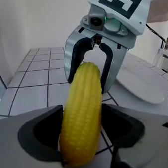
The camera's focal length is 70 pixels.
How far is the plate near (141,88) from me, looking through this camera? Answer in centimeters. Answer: 17.5 cm
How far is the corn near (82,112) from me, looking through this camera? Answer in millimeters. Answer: 81 mm
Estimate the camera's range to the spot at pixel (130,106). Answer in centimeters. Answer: 13.3 cm
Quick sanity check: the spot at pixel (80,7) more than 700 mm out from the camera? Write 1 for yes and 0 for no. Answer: 0
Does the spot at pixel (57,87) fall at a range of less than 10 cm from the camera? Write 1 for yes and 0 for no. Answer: 0
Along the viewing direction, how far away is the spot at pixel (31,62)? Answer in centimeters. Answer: 22.2 cm
